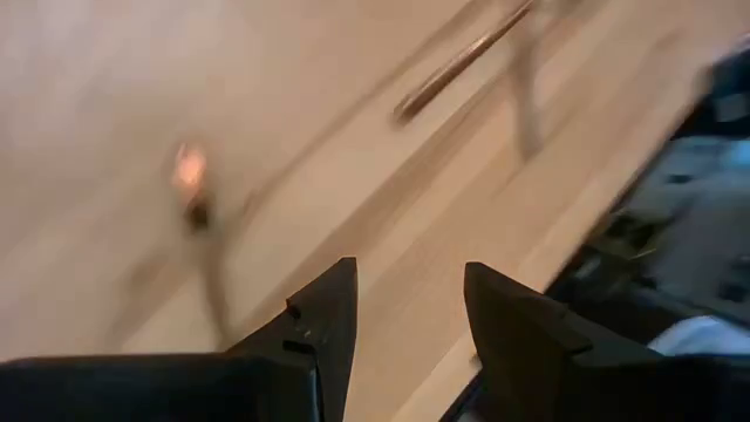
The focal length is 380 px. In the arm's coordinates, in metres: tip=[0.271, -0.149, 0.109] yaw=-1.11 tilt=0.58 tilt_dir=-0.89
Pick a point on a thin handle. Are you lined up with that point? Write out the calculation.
Thin handle: pixel (441, 77)
Spot straight below the gripper: (286, 211)
Gap right in the image: about 0.100 m
Gap up in the image: about 0.072 m
Image right, in the arm's axes = (cos(yaw), sin(yaw)) = (cos(-1.11), sin(-1.11)) = (0.445, -0.896)
Image up, in the arm's axes = (-sin(yaw), cos(yaw)) = (0.896, 0.445)
Move = gap right * image right + gap up * image up = 0.100 * (0.445, -0.896) + 0.072 * (0.896, 0.445) = (0.109, -0.058) m
New position = tip + move = (0.271, -0.149) + (0.109, -0.058) = (0.380, -0.207) m
Length of the move = sqrt(0.109^2 + (-0.058)^2) = 0.123 m
Lined up (within 0.02 m)? 0.123 >= 0.02, so no
